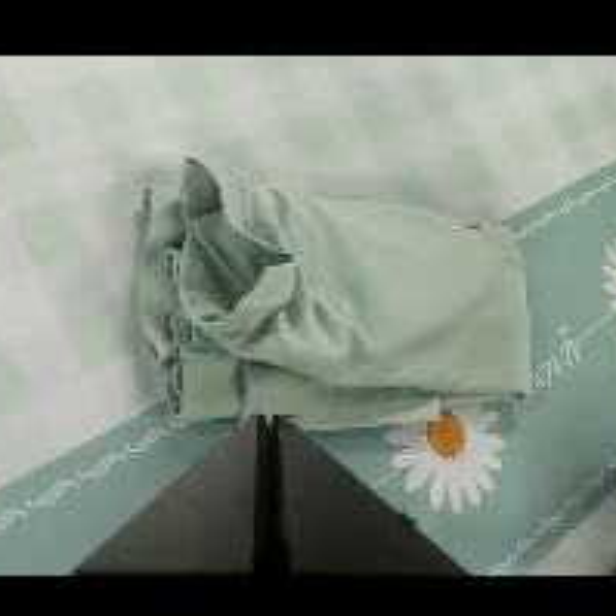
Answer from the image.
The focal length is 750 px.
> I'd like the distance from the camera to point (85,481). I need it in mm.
Somewhere near 462 millimeters.
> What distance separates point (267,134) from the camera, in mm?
Point (267,134) sits about 602 millimeters away.
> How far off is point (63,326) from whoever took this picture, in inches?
It's 19.0 inches away.
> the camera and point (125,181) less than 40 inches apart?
yep
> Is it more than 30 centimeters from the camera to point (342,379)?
yep
